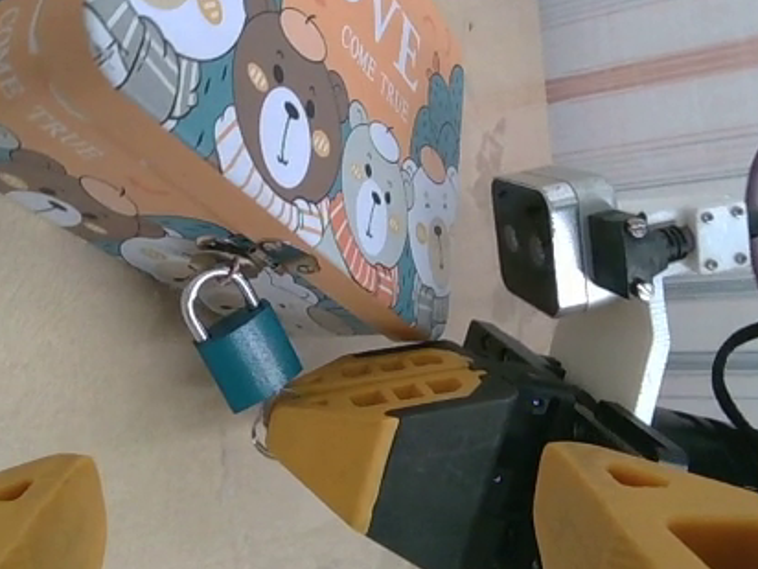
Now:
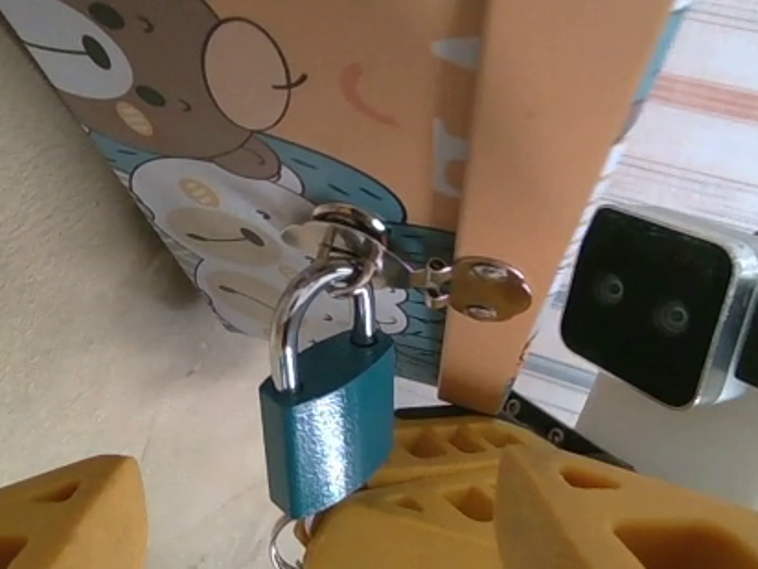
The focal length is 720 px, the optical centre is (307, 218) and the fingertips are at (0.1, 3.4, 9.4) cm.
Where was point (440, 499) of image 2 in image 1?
[345, 399]
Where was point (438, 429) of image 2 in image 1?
[379, 361]
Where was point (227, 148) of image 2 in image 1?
[136, 227]
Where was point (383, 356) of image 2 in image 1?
[266, 312]
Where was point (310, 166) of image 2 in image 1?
[170, 223]
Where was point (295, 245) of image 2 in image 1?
[200, 265]
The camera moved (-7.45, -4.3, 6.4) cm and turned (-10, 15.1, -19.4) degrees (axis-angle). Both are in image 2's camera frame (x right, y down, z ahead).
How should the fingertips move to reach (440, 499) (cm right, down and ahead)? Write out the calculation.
Same point in image 1: (345, 399)
Lens distortion: small
With the camera's turn undone = (345, 399) rotated by (10, -15.1, 19.4) degrees = (116, 245)
Parallax in x = 116 - 440 = -324 px
Pixels from centre = 116 - 307 = -191 px
Depth = (focal length * move right - pixels from centre * move ahead) / parallax = (720 * (-7.45) - (-191) * 6.4) / (-324) = (-5364 - (-1222.4)) / (-324) = -4141.6 / (-324) = 12.8 cm
Right of the camera = (x - centre x) * depth / focal length = (440 - 307) * 12.8 / 720 = 2.4 cm
Down from the camera = (y - centre y) * depth / focal length = (499 - 218) * 12.8 / 720 = 5.0 cm
Offset = (right, down, depth) - fingertips = (2.4, 5.0, 12.8) - (0.1, 3.4, 9.4) = (2.3, 1.6, 3.4) cm
Is that point where the fingertips would close? no
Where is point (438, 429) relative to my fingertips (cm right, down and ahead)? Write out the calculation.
Same point in image 1: (379, 361)
Lens distortion: small
With the camera's turn undone = (379, 361) rotated by (10, -15.1, 19.4) degrees = (161, 220)
Parallax in x = 161 - 438 = -277 px
Pixels from centre = 161 - 307 = -146 px
Depth = (focal length * move right - pixels from centre * move ahead) / parallax = (720 * (-7.45) - (-146) * 6.4) / (-277) = (-5364 - (-934.4)) / (-277) = -4429.6 / (-277) = 16.0 cm
Right of the camera = (x - centre x) * depth / focal length = (438 - 307) * 16.0 / 720 = 2.9 cm
Down from the camera = (y - centre y) * depth / focal length = (429 - 218) * 16.0 / 720 = 4.7 cm
Offset = (right, down, depth) - fingertips = (2.9, 4.7, 16.0) - (0.1, 3.4, 9.4) = (2.8, 1.3, 6.6) cm
Is that point where the fingertips would close? no
